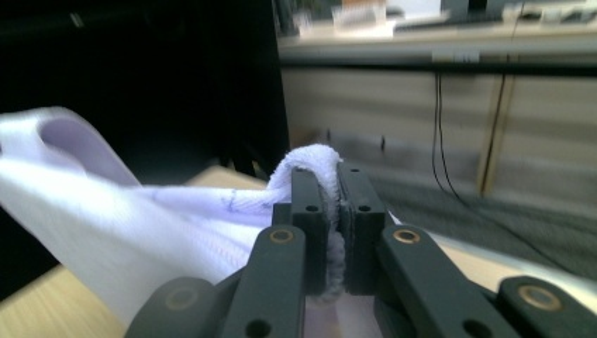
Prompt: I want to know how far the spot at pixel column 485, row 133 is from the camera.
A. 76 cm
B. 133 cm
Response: B

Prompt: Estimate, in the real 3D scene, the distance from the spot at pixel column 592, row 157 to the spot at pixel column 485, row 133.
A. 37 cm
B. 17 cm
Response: A

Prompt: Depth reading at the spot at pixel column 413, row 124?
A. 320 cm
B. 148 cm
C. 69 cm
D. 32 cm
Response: B

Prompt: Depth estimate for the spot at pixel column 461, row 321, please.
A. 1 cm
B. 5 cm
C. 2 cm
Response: B

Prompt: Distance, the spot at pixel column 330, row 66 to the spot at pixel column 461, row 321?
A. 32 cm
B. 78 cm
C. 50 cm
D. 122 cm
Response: D

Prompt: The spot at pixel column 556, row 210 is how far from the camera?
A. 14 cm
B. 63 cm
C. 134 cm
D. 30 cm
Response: C

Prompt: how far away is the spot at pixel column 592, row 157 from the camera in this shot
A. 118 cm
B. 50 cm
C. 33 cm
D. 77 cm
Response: A

